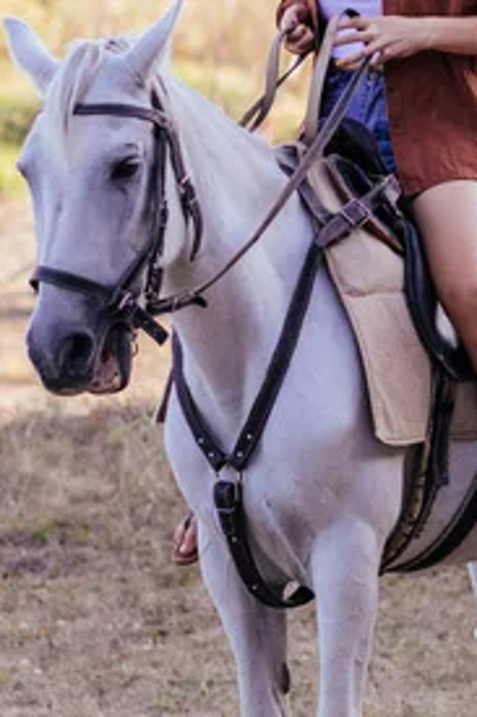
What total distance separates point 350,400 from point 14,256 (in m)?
18.5

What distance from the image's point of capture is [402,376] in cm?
457

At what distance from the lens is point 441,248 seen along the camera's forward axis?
4.69 metres

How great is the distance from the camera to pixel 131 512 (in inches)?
383

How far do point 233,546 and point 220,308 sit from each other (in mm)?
524

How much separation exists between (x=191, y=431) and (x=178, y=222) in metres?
0.53

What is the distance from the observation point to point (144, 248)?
4.08 meters

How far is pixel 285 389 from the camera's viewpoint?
4.44 m

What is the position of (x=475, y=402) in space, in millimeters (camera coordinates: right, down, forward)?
(562, 105, 4822)

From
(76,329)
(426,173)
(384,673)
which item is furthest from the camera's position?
(384,673)

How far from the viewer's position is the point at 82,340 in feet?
12.9

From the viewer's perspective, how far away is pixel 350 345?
4.55 metres

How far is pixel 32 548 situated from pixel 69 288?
5.63 m

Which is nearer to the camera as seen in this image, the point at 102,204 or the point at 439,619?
the point at 102,204

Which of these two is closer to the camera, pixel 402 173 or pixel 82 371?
pixel 82 371

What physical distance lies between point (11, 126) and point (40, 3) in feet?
26.0

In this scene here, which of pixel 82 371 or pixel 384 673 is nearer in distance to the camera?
pixel 82 371

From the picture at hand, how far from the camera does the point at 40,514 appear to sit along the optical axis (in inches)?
382

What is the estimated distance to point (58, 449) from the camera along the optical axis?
413 inches

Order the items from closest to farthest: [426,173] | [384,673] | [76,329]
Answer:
[76,329] < [426,173] < [384,673]

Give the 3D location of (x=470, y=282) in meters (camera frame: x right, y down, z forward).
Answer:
(0.53, -0.17, 4.65)

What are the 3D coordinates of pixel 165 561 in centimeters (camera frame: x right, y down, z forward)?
(-33, 91, 917)

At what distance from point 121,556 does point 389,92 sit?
4.85m
